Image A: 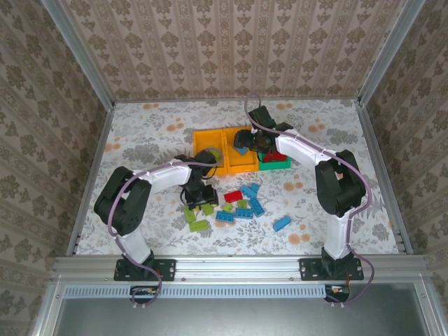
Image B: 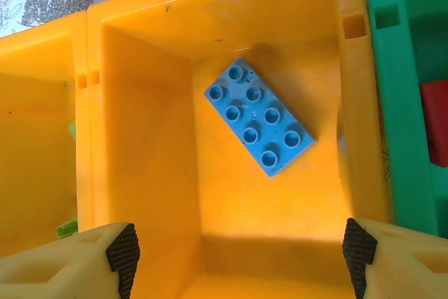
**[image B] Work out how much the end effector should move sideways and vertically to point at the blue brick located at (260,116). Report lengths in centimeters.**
Right 1.2 cm, up 0.2 cm

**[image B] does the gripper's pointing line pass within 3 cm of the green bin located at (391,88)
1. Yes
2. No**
2

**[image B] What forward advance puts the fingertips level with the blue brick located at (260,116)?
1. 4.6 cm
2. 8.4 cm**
2

